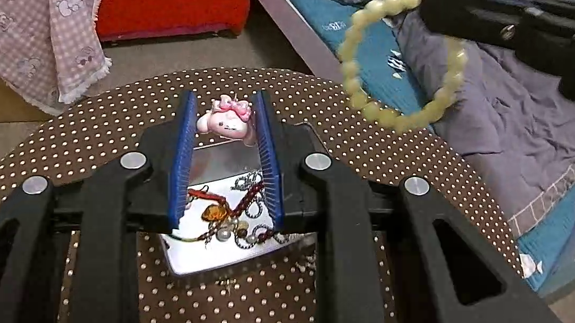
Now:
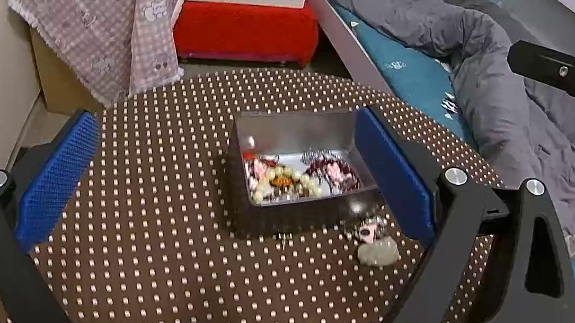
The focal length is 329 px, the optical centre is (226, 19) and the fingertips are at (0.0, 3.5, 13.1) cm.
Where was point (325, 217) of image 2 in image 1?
[270, 258]
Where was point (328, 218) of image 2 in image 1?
[276, 254]
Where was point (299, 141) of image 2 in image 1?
[227, 164]
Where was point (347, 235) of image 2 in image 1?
[301, 268]
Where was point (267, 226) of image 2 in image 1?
[204, 279]
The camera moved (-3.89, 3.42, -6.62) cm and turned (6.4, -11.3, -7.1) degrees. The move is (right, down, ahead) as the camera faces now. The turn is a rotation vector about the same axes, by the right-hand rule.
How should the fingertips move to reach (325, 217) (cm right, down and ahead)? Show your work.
Match in image 1: (270, 258)
Lens distortion: too large to triangulate
Estimated depth ~ 22.9 cm
Right of the camera ~ 8.3 cm
Down from the camera ~ 16.6 cm
From the fingertips = (right, down, depth) - fingertips = (8.3, 16.6, 22.9) - (0.0, 3.5, 13.1) = (8.3, 13.1, 9.8) cm
Between the fingers? no
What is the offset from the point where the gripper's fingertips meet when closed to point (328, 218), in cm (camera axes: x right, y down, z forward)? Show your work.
Match in image 1: (276, 254)
Lens distortion: too large to triangulate
Estimated depth ~ 23.1 cm
Right of the camera ~ 8.7 cm
Down from the camera ~ 16.9 cm
From the fingertips = (right, down, depth) - fingertips = (8.7, 16.9, 23.1) - (0.0, 3.5, 13.1) = (8.7, 13.4, 10.0) cm
Between the fingers? no
